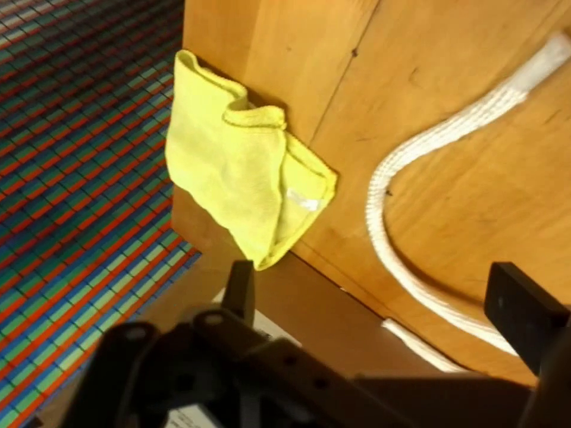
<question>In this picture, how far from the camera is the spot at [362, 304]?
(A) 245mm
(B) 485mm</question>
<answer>(B) 485mm</answer>
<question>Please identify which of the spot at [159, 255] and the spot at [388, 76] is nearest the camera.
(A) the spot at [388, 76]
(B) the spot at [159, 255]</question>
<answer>(A) the spot at [388, 76]</answer>
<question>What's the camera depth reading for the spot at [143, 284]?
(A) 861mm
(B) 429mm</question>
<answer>(A) 861mm</answer>
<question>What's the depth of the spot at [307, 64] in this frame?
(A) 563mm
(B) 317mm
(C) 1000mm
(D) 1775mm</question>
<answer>(B) 317mm</answer>
